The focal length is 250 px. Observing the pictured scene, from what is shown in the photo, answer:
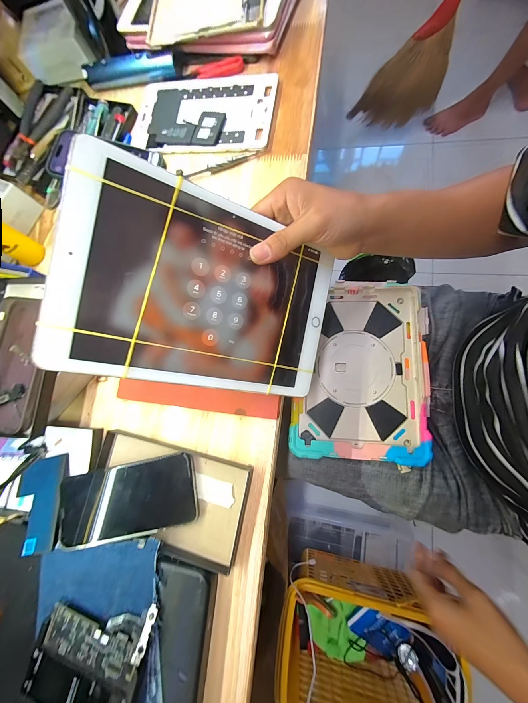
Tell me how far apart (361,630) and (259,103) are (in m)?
1.065

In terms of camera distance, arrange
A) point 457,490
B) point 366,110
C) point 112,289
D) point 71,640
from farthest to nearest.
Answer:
point 366,110 > point 457,490 > point 71,640 > point 112,289

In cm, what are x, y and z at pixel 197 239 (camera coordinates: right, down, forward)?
(-5.7, -9.6, 21.5)

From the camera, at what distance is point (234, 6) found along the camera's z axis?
42.0 centimetres

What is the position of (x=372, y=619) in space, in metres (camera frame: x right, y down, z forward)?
(0.260, 0.642, 0.601)

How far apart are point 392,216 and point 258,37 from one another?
13.17 inches

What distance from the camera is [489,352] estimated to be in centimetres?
29.9

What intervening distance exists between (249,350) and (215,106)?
368mm

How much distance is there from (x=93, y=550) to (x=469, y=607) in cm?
40.4

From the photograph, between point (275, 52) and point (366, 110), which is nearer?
point (275, 52)

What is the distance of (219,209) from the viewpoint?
221 mm

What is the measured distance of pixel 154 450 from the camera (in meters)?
0.274

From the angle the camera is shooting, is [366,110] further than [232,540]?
Yes

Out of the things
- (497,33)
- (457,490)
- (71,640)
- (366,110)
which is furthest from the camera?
(497,33)

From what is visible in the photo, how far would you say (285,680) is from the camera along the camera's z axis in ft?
1.680

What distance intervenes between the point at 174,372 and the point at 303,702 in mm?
782

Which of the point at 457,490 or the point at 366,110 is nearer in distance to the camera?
the point at 457,490

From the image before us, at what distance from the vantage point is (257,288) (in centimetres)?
24.4

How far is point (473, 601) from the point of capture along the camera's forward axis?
0.277 m

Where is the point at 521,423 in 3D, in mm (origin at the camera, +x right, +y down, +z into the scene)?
(264, 74, 258)

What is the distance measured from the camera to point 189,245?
212mm

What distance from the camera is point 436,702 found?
510 mm

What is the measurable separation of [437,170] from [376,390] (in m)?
1.281
